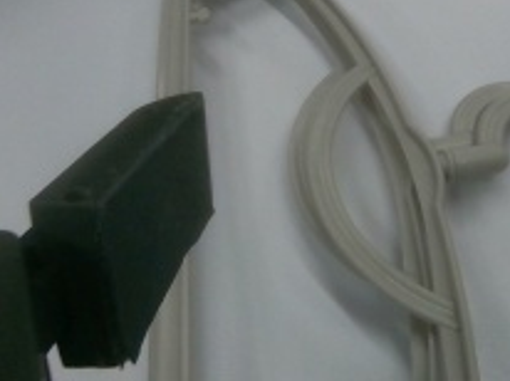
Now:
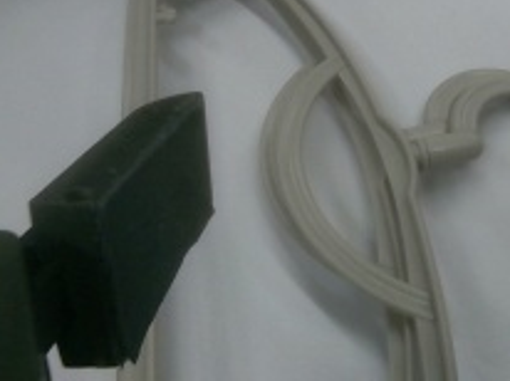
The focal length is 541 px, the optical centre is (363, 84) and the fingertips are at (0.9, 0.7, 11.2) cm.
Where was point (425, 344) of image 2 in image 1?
[449, 353]
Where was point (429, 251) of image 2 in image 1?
[454, 260]
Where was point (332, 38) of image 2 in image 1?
[362, 45]
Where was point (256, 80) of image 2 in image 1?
[286, 84]
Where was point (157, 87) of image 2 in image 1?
[190, 87]
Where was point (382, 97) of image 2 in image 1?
[410, 106]
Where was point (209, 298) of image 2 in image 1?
[236, 299]
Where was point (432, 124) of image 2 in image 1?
[458, 135]
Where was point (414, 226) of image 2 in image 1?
[440, 235]
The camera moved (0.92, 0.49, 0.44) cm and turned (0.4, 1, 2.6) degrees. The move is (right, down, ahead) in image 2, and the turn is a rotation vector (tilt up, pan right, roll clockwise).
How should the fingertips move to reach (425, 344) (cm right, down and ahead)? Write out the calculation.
Match in image 1: (449, 353)
Lens distortion: small
Corrected for the turn = (449, 353) rotated by (-0.4, -1, -2.6) degrees = (452, 353)
Disparity in x = 452 − 425 = 27 px
Pixels from centre = 452 − 363 = 89 px
Depth = (focal length × move right − pixels from centre × move ahead) / disparity = (541 × 0.92 − 89 × 0.44) / 27 = (497.72 − 39.16) / 27 = 458.56 / 27 = 17.0 cm
Right of the camera = (x − centre x) × depth / focal length = (425 − 363) × 17.0 / 541 = 1.9 cm
Down from the camera = (y − centre y) × depth / focal length = (344 − 84) × 17.0 / 541 = 8.2 cm
From the fingertips = (right, down, depth) − fingertips = (1.9, 8.2, 17.0) − (0.9, 0.7, 11.2) = (1.0, 7.5, 5.8) cm
Would the fingertips close on that exact spot? no
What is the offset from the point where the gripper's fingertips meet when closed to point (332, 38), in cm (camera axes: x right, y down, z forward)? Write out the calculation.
Match in image 1: (362, 45)
Lens distortion: small
Corrected for the turn = (362, 45) rotated by (-0.4, -1, -2.6) degrees = (351, 49)
Disparity in x = 351 − 332 = 19 px
Pixels from centre = 351 − 363 = -12 px
Depth = (focal length × move right − pixels from centre × move ahead) / disparity = (541 × 0.92 − (-12) × 0.44) / 19 = (497.72 − (-5.28)) / 19 = 503 / 19 = 26.5 cm
Right of the camera = (x − centre x) × depth / focal length = (332 − 363) × 26.5 / 541 = -1.5 cm
Down from the camera = (y − centre y) × depth / focal length = (38 − 84) × 26.5 / 541 = -2.3 cm
From the fingertips = (right, down, depth) − fingertips = (-1.5, -2.3, 26.5) − (0.9, 0.7, 11.2) = (-2.4, -3.0, 15.3) cm
Would the fingertips close on that exact spot? no
